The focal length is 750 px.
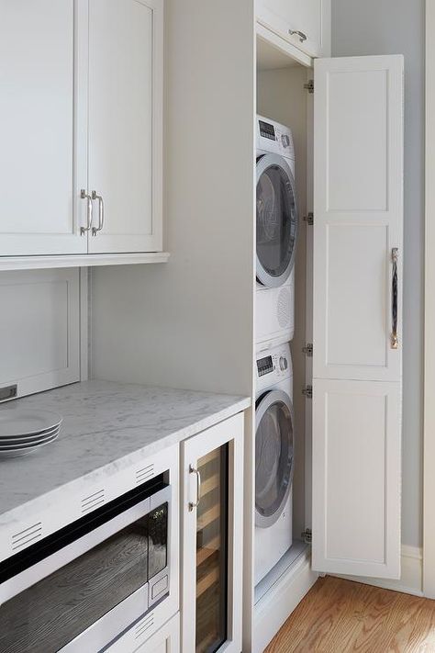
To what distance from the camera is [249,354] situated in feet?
7.79

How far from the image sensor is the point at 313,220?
2891 mm

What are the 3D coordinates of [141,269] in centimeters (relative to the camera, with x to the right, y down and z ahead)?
(-25, -19, 252)

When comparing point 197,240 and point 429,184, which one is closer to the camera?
point 197,240

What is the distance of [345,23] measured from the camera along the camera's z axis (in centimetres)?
301

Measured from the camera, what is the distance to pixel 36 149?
1869mm

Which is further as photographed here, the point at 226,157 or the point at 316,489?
the point at 316,489

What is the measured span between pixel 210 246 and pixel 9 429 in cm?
97

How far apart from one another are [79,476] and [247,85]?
4.44ft

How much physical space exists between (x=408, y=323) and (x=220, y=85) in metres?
1.23

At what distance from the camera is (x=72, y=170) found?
2016 millimetres

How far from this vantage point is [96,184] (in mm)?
2109

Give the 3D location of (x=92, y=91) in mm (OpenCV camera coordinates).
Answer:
(-345, -647, 2066)

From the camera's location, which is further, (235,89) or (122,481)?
(235,89)

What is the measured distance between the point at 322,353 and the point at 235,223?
735mm

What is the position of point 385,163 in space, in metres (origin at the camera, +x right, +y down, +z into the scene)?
(0.62, -0.60, 2.77)

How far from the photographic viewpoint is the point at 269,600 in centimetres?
262

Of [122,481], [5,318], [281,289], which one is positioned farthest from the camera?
[281,289]

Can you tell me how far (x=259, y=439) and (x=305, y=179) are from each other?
3.50 ft

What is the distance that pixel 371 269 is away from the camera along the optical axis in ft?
9.24

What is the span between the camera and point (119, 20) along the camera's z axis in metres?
2.17

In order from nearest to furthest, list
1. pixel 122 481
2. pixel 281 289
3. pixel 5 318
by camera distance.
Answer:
pixel 122 481 → pixel 5 318 → pixel 281 289

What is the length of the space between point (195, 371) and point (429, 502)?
1.18 m
